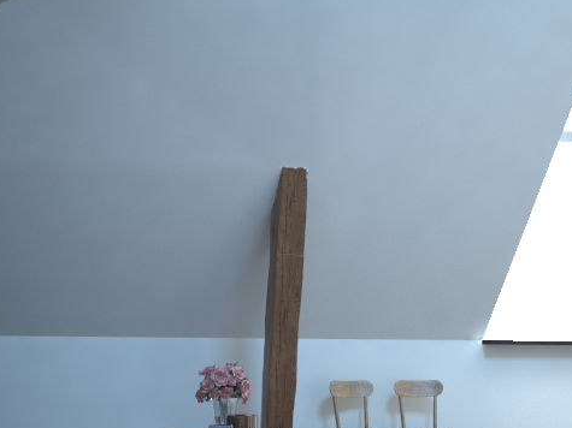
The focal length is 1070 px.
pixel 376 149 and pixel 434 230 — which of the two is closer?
pixel 376 149

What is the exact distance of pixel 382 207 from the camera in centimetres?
610

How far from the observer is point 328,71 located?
554cm

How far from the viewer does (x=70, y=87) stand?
5327 mm

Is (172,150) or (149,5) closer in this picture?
(149,5)

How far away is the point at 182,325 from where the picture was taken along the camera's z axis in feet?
20.7

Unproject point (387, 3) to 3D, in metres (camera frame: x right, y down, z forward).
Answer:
(0.51, -1.05, 5.39)

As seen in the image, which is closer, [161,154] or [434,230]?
[161,154]

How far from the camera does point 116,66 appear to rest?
5.31 m

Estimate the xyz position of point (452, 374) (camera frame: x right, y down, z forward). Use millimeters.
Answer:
(1071, 1039, 6803)

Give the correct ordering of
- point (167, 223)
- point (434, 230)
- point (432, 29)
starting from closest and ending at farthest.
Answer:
point (432, 29) → point (167, 223) → point (434, 230)

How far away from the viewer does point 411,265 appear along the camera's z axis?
252 inches

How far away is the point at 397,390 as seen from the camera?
21.5 feet

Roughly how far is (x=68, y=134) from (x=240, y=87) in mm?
875

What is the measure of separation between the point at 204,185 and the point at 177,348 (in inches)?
43.5

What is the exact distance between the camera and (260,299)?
6314 millimetres

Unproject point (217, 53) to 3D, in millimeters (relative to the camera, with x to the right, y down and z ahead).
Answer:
(-328, -783, 5371)

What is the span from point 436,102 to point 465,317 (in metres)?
1.63

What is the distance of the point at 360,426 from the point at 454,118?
6.72 feet

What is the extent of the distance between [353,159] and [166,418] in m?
1.88

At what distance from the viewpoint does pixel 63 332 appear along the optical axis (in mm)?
6161

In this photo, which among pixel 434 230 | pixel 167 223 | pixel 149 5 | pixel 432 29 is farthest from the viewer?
pixel 434 230

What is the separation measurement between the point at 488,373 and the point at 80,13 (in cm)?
346
